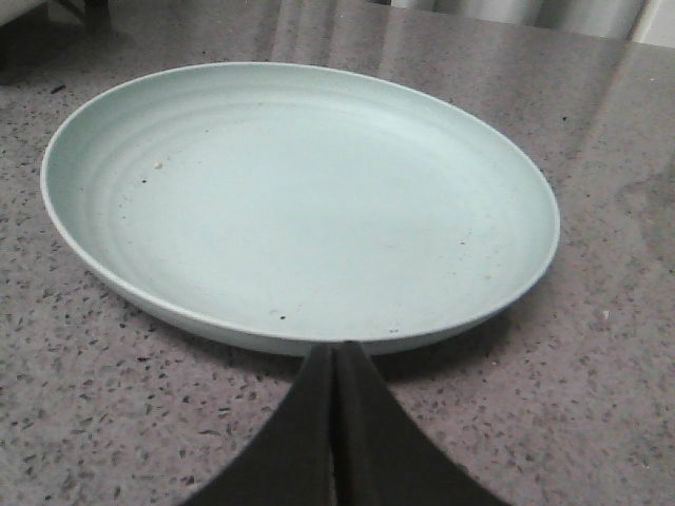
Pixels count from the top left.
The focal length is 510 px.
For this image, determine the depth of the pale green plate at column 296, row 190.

238 mm.

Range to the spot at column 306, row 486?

64 mm.

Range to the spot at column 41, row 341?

158 mm.

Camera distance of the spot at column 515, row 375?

172 mm.

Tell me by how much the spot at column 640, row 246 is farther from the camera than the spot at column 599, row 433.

84 mm.

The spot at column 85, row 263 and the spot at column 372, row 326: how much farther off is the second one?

26 mm.

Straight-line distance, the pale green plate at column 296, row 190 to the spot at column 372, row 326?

86 mm.

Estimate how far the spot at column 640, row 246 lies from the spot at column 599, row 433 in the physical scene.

119 mm.

